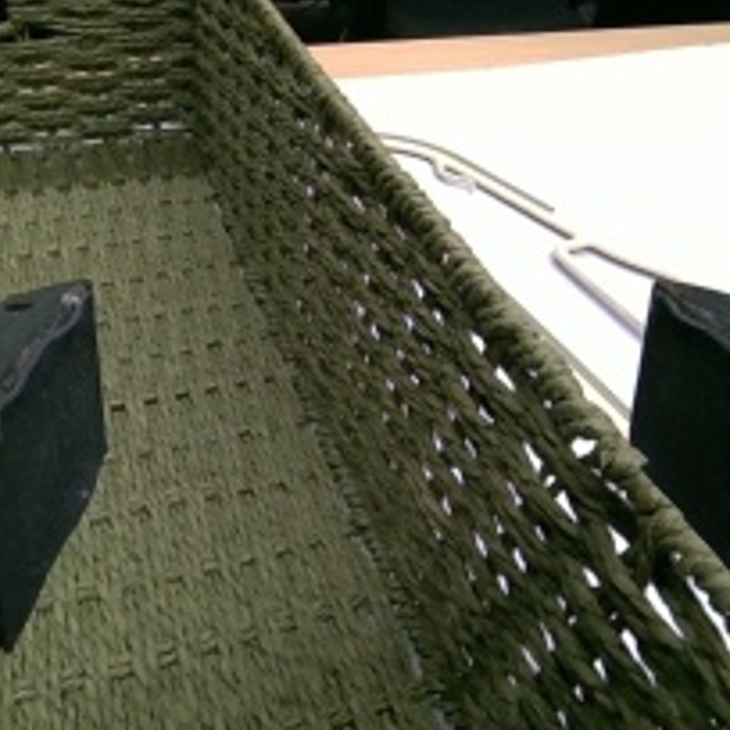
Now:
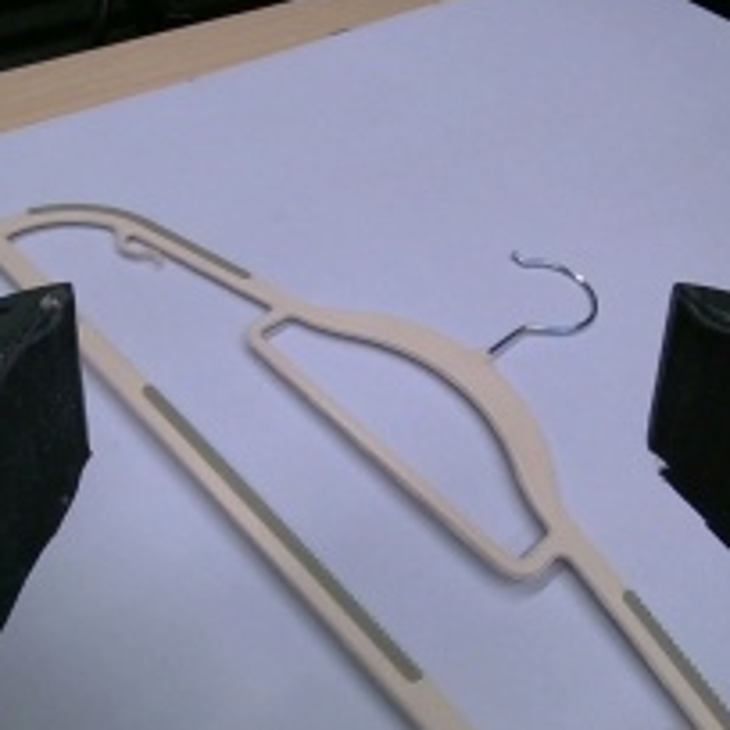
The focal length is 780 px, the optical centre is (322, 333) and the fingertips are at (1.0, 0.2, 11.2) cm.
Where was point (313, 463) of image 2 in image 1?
[615, 351]
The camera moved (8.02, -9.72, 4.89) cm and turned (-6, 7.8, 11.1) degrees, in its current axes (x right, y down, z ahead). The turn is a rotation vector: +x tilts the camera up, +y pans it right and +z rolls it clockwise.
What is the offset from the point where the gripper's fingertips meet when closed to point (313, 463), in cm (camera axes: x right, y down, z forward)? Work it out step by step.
In image 1: (615, 351)
Lens distortion: small
With the camera's turn undone = (615, 351) rotated by (6, -7.8, -11.1) degrees = (491, 226)
Shift in y = 226 - 463 = -237 px
Pixels from centre = 226 - 333 = -107 px
Depth = (focal length × move down - pixels from centre × move ahead) / shift = (780 × (-9.72) - (-107) × 4.89) / (-237) = (-7581.6 - (-523.23)) / (-237) = -7058.37 / (-237) = 29.8 cm
Right of the camera = (x - centre x) × depth / focal length = (313 - 322) × 29.8 / 780 = -0.3 cm
Down from the camera = (y - centre y) × depth / focal length = (463 - 333) × 29.8 / 780 = 5.0 cm
Offset = (right, down, depth) - fingertips = (-0.3, 5.0, 29.8) - (1.0, 0.2, 11.2) = (-1.3, 4.8, 18.6) cm
Between the fingers? no
